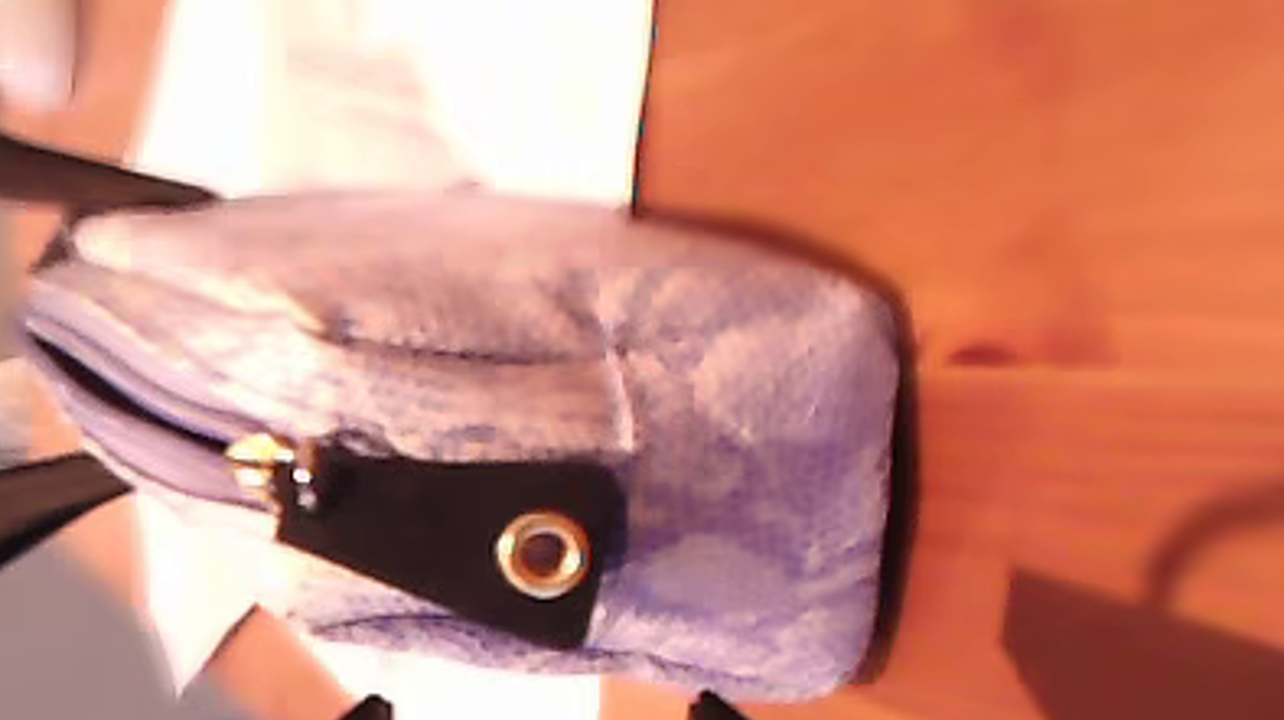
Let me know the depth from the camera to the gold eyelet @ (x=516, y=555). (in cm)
Roughly 16.2 cm
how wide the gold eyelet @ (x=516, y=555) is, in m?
Roughly 0.010 m
